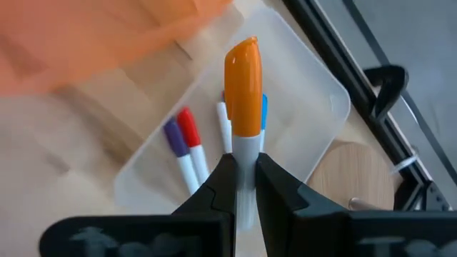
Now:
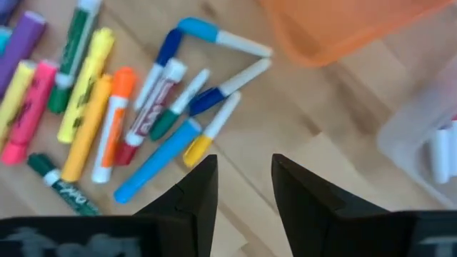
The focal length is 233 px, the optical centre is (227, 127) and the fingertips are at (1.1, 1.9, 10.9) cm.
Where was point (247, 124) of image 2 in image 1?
out of view
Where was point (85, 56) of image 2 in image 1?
out of view
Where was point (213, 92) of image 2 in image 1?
out of view
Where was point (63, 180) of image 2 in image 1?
out of view
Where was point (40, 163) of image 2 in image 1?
out of view
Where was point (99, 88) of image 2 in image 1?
out of view
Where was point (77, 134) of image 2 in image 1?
out of view
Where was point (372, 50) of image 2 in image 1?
[115, 81]
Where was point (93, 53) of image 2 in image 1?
out of view
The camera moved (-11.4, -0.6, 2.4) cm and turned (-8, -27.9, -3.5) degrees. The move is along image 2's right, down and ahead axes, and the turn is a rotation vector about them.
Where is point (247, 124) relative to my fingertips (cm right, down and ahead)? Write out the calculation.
Same point in image 1: out of view, so can't triangulate
Estimated depth ≈ 22.6 cm
Right of the camera = (x − centre x) × depth / focal length = (247 − 227) × 22.6 / 233 = 1.9 cm
Down from the camera = (y − centre y) × depth / focal length = (124 − 127) × 22.6 / 233 = -0.3 cm
Offset = (right, down, depth) − fingertips = (1.9, -0.3, 22.6) − (1.1, 1.9, 10.9) = (0.8, -2.2, 11.7) cm
Would closing now pinch that exact spot? no
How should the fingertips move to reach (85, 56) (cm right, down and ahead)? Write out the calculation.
Same point in image 1: out of view, so can't triangulate
Estimated depth ≈ 22.8 cm
Right of the camera ≈ -14.1 cm
Down from the camera ≈ -7.1 cm
Offset = (right, down, depth) − fingertips = (-14.1, -7.1, 22.8) − (1.1, 1.9, 10.9) = (-15.2, -9.0, 11.9) cm
Would closing now pinch that exact spot? no
